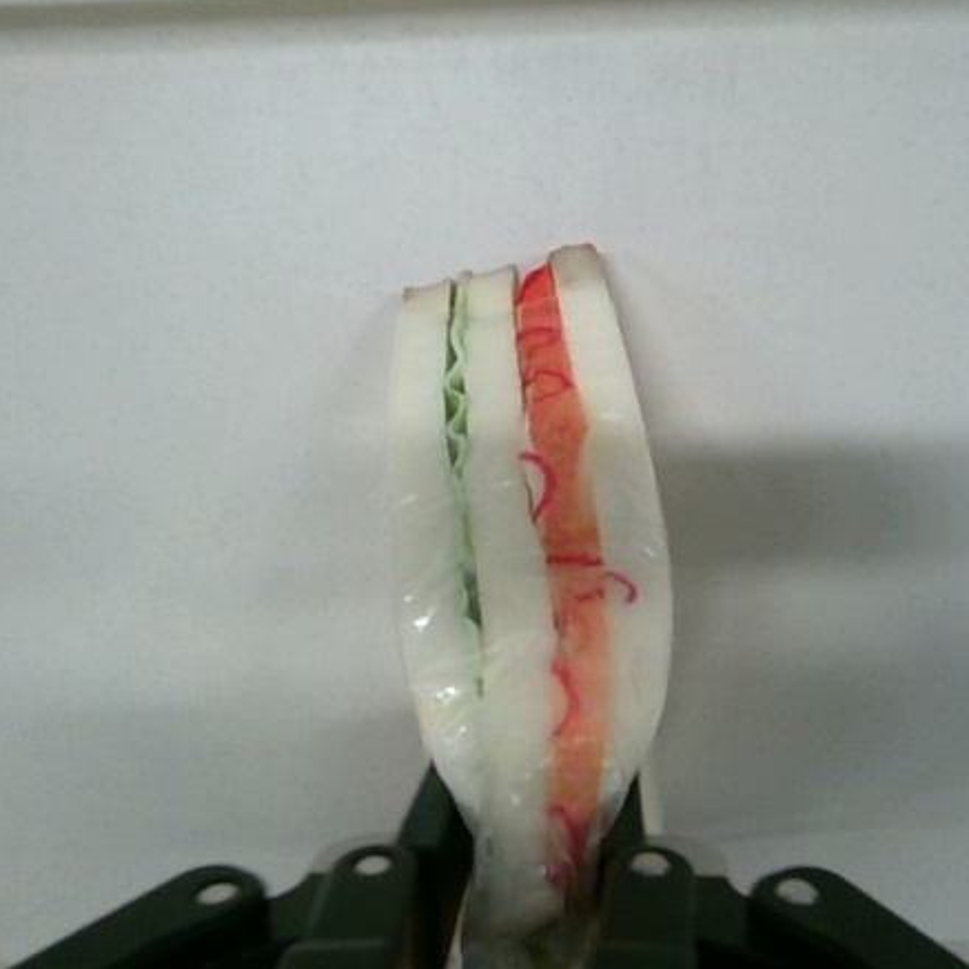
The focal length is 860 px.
### How far sideways, vertically and forward or back is the tray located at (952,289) from the tool tip? Measure in mm. Return JSON. Use signs: + is right and down and forward.
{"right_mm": 95, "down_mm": -99, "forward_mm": 54}

### Is 26 millimeters more than the distance from the fingertips to the sandwich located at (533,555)? Return JSON.
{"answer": false}

